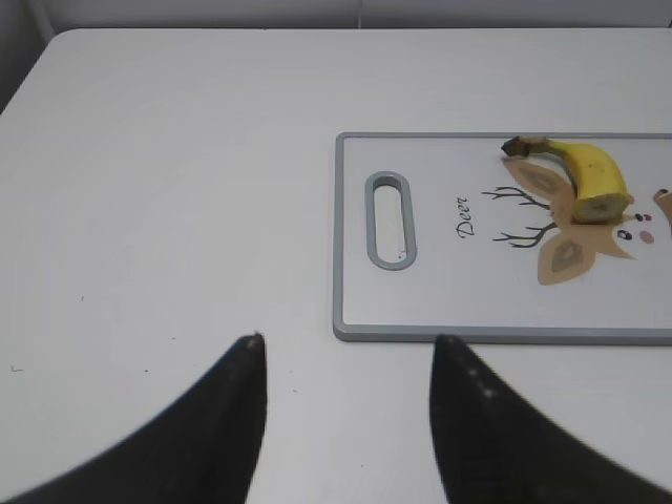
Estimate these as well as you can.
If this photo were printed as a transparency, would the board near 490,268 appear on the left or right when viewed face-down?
left
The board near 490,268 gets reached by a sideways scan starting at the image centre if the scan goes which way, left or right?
right
